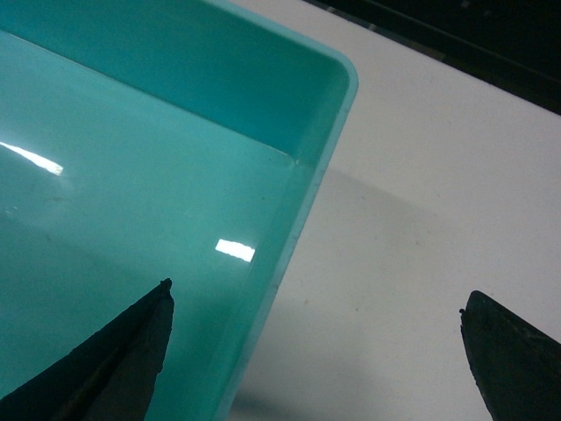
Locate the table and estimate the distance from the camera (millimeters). column 412, row 220, 240mm
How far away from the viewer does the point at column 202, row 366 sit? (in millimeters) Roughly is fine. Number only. 204
